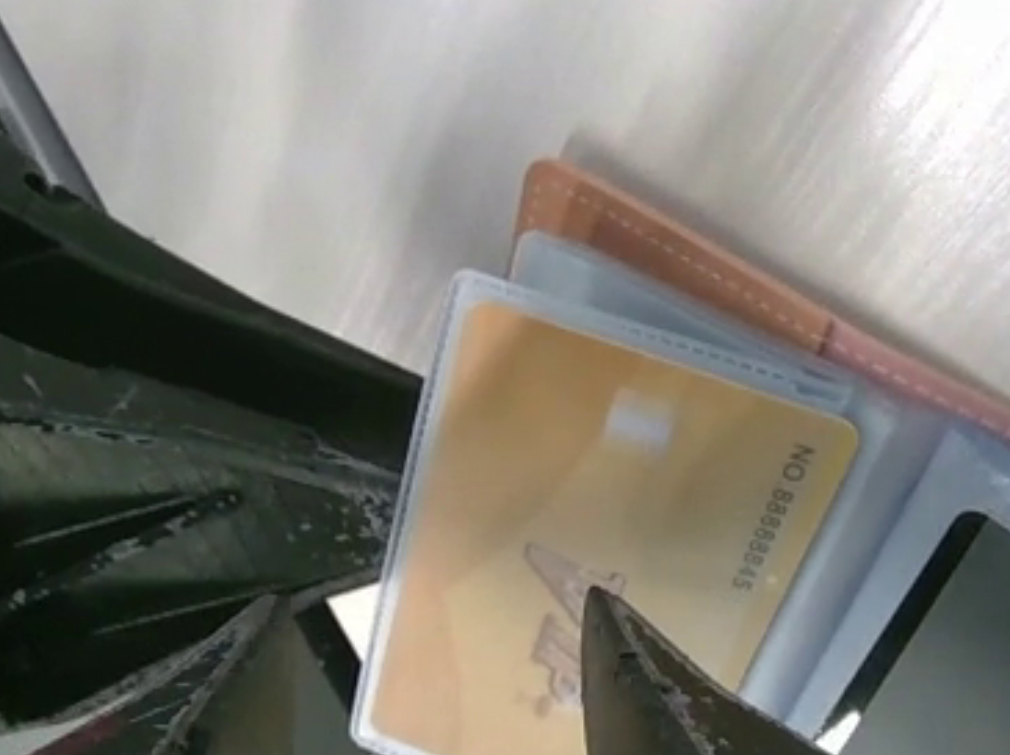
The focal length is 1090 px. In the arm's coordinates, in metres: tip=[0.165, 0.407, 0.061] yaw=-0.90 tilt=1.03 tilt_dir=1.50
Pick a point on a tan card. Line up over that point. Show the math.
Tan card: pixel (582, 460)
Spot straight below the gripper: (538, 588)
Gap right in the image ≈ 0.008 m
Gap up in the image ≈ 0.022 m
Image right, in the arm's axes = (cos(yaw), sin(yaw)) = (cos(-0.90), sin(-0.90)) = (0.622, -0.783)
Image up, in the arm's axes = (-sin(yaw), cos(yaw)) = (0.783, 0.622)
Move = gap right * image right + gap up * image up = 0.008 * (0.622, -0.783) + 0.022 * (0.783, 0.622) = (0.022, 0.007) m
New position = tip + move = (0.165, 0.407) + (0.022, 0.007) = (0.187, 0.414) m
Distance to move = sqrt(0.022^2 + 0.007^2) = 0.023 m
Lined up already (within 0.02 m)? 0.023 >= 0.02, so no
